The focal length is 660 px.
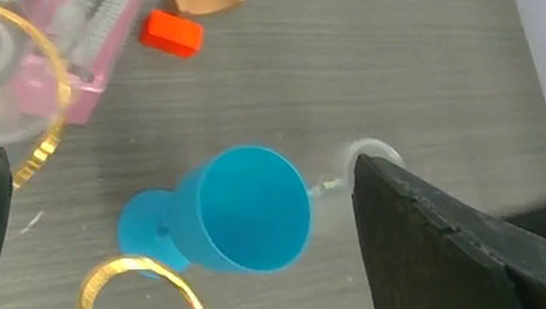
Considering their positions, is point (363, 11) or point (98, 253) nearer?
point (98, 253)

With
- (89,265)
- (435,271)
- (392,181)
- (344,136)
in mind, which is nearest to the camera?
(435,271)

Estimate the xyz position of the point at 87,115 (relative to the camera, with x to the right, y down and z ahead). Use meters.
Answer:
(-0.155, -0.032, 0.539)

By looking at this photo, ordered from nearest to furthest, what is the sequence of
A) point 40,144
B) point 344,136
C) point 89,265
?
point 40,144
point 89,265
point 344,136

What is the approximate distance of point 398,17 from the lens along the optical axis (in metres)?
0.794

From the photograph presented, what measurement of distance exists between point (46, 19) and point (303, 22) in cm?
52.7

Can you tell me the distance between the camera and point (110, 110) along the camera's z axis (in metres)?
0.569

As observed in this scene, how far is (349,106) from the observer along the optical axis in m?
0.719

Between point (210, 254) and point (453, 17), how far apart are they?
0.554 metres

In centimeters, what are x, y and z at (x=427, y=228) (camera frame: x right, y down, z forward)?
(2.3, 1.1, 10.8)

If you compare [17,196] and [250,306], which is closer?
[17,196]

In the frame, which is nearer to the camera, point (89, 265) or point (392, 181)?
point (392, 181)

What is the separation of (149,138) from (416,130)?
32.4 centimetres

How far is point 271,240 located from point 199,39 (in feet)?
0.738

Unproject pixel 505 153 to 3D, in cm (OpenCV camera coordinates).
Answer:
(27.4, -0.4, 83.3)

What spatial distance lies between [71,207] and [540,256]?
48.2cm

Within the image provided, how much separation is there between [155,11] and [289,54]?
16.4 centimetres

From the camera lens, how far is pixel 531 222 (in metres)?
0.338

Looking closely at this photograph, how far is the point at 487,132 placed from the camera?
0.825 m

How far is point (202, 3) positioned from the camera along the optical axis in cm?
63.3

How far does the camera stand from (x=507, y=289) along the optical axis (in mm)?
84

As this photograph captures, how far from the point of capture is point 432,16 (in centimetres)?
82.8

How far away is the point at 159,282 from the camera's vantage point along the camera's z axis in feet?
1.838
